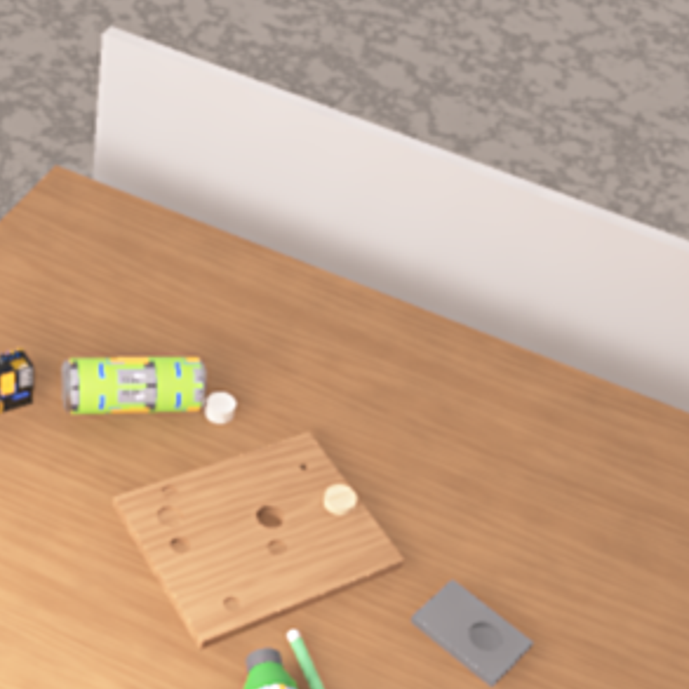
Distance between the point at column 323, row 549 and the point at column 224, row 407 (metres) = 0.19
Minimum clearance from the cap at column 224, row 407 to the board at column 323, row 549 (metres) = 0.05
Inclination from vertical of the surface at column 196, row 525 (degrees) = 89
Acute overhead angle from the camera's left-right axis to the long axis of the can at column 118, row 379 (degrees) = 12
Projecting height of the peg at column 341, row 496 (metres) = 0.01
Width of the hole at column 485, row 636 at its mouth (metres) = 0.03
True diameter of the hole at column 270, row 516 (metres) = 0.03
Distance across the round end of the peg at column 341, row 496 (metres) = 0.03
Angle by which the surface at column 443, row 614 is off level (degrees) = 0
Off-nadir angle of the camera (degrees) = 48
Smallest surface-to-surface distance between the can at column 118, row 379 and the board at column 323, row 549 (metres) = 0.06
